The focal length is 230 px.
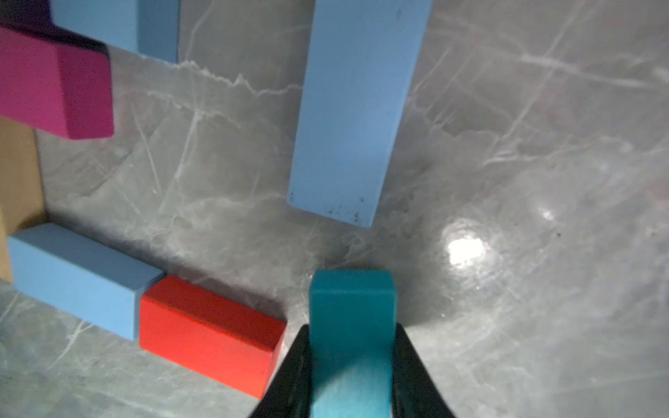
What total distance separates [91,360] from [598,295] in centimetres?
25.5

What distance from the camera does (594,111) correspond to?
0.069m

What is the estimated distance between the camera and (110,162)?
98 mm

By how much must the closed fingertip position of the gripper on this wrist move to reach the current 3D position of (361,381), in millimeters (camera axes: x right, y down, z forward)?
(7, 7, -13)

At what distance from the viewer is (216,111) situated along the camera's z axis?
8.5 centimetres

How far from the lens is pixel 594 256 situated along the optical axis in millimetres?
81

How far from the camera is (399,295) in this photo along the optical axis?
9.7 cm

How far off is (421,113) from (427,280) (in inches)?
2.32

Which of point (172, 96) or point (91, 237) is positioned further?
point (91, 237)

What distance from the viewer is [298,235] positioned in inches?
3.77

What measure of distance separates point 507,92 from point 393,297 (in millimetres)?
69

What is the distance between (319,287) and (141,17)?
0.305 ft

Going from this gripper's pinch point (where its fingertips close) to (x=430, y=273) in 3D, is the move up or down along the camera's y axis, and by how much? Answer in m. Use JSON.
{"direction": "up", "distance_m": 0.026}

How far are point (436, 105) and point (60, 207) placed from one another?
0.547ft

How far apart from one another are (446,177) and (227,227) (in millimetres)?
88

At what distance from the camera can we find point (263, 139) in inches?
3.38

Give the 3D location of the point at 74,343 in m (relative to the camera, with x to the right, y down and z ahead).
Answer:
(-0.156, 0.075, 0.138)

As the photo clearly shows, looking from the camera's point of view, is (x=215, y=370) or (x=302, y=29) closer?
(x=302, y=29)

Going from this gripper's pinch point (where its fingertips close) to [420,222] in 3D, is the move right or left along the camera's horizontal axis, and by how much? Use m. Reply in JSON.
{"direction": "right", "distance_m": 0.030}

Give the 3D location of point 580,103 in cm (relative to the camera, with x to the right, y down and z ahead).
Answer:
(7.1, -2.8, 6.9)

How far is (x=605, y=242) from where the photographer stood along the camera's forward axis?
79 mm

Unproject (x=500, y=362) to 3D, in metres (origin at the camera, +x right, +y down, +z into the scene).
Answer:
(0.068, 0.062, 0.099)

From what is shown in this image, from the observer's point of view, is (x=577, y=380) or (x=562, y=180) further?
(x=577, y=380)

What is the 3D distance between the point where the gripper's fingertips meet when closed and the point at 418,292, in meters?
0.037

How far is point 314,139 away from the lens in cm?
7.0
